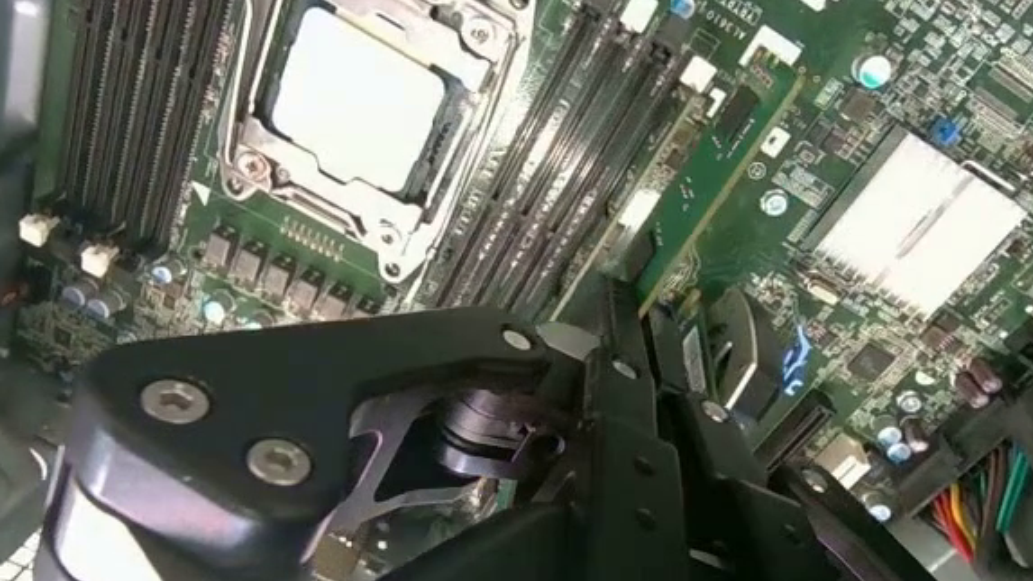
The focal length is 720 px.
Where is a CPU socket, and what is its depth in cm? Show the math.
Pixel: (374, 80)
Endpoints: (233, 66), (489, 140)
Apparent size = sqrt((489 - 233)**2 + (140 - 66)**2) = 266 px
Real size ~ 7.7 cm
Distance from the camera = focal length * real size / apparent size = 720 * 7.7 / 266 = 20.8 cm
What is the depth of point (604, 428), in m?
0.102
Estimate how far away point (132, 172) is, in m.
0.226
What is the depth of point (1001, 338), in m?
0.231
